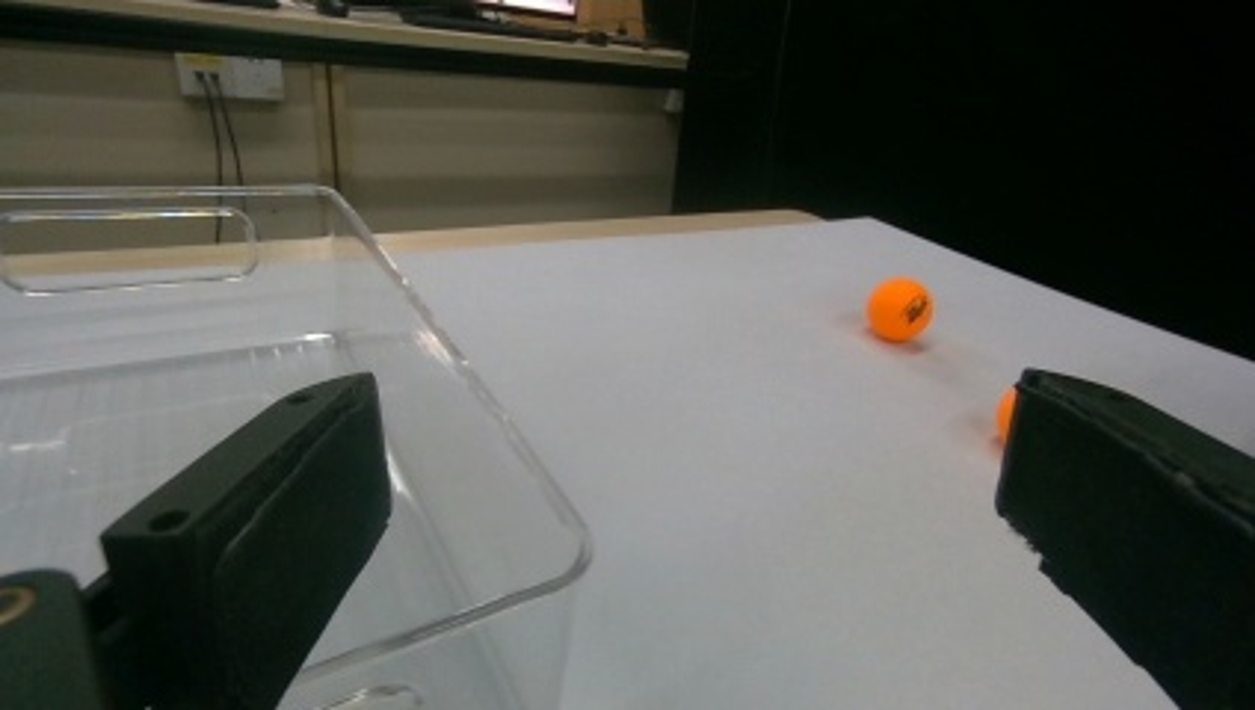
Hey, how wide's the orange ball at (901,303)? Roughly is fine. approx. 4 centimeters
Can you tell how far the orange ball at (901,303) is from the camera? Roughly is fine. approx. 40 centimeters
